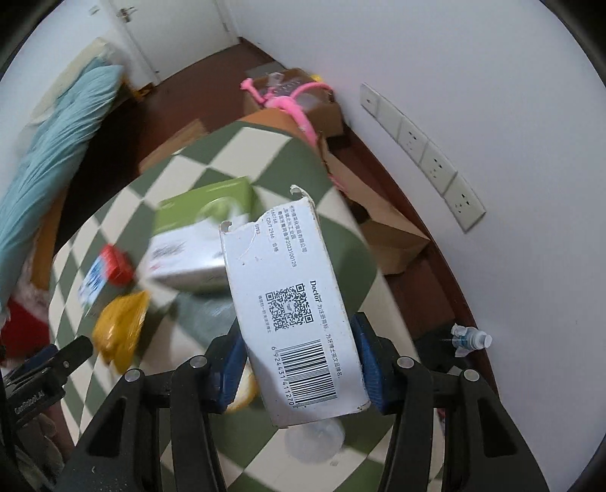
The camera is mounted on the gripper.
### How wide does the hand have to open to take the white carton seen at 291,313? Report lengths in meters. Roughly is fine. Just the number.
0.04

